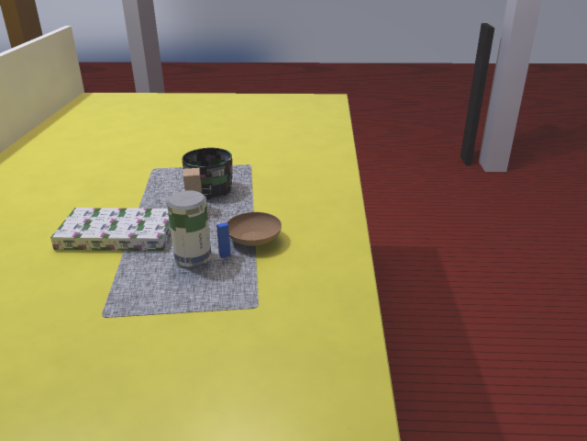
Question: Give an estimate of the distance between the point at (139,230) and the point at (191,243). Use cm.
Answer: 14.5

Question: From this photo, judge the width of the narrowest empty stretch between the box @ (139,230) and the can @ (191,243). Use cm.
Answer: 3.1

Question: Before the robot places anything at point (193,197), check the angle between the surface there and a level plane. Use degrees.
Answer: 0

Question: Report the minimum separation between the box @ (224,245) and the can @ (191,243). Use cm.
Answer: 1.4

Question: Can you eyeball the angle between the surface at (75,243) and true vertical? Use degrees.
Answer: 0

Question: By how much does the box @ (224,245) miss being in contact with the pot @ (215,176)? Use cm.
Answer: 21.5

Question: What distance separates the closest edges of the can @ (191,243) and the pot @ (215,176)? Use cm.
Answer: 19.1

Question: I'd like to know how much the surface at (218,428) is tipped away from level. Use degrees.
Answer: 0

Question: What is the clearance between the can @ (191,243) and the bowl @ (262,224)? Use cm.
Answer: 3.7

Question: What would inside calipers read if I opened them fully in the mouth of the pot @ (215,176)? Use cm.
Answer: 10.3

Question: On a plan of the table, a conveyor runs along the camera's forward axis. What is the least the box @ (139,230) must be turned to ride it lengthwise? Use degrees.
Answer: 88

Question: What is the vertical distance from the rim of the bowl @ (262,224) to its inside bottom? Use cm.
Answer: 2.8

